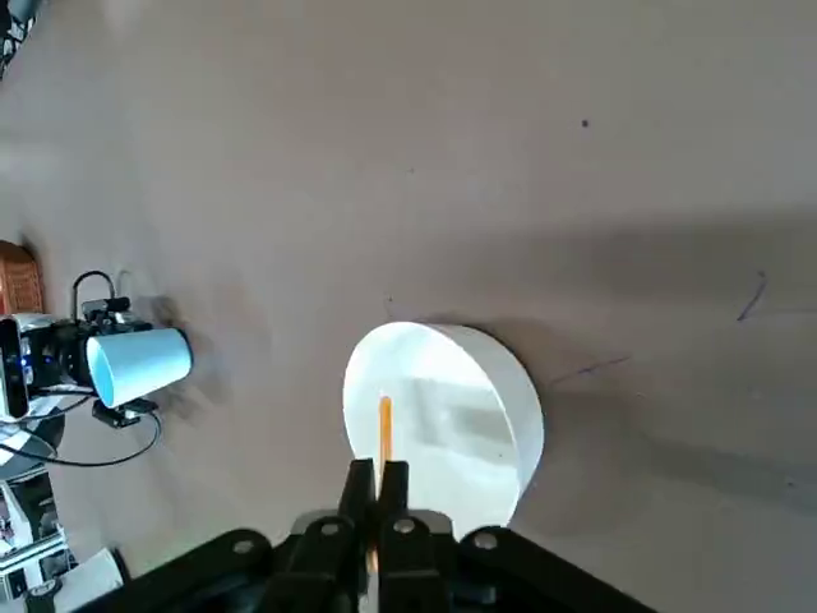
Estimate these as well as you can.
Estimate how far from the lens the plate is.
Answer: 29.4 cm
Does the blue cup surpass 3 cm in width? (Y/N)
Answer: Y
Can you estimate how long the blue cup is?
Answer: 10.7 cm
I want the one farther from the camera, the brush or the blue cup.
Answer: The blue cup
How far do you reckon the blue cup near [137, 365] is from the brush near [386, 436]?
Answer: 39.3 cm
